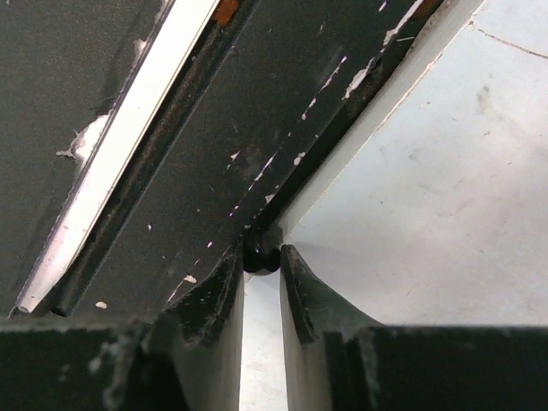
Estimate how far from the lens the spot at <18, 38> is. 10.3 cm
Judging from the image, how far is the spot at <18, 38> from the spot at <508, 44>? 14.5 cm
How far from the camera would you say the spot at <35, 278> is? 14.3 cm
